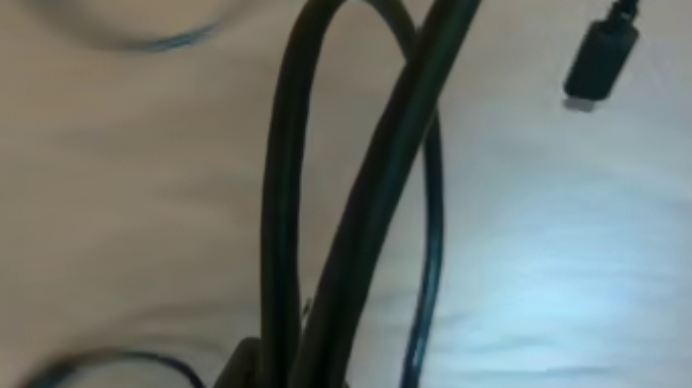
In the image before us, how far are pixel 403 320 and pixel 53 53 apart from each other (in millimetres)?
239

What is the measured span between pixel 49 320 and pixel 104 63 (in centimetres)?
14.2

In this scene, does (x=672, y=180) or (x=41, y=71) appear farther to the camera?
(x=41, y=71)

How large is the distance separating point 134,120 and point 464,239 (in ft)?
0.60

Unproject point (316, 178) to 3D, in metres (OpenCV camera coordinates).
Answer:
(-0.016, -0.008, 0.338)

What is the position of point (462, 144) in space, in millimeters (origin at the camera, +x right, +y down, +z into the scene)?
(57, -25, 336)

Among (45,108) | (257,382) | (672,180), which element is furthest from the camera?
(45,108)

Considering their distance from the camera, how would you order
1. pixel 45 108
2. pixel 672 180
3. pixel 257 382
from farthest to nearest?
1. pixel 45 108
2. pixel 672 180
3. pixel 257 382

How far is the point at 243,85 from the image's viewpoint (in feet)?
1.13

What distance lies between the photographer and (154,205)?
0.34 meters

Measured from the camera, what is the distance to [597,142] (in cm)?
33.2

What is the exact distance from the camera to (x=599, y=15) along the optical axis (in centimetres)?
33.5

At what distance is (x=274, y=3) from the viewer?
34.7cm

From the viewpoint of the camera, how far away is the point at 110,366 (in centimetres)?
34.0

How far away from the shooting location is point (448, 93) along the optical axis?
0.34 m

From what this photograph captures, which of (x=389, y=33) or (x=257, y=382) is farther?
(x=389, y=33)

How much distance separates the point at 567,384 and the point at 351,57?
19.0 cm

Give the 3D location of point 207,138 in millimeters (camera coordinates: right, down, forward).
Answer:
(-74, -30, 345)

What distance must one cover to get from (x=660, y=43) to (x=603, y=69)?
0.099ft

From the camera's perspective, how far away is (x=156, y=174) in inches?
13.59

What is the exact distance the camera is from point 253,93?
13.59 inches

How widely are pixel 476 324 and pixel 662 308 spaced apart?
0.281ft

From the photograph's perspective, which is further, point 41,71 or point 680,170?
point 41,71
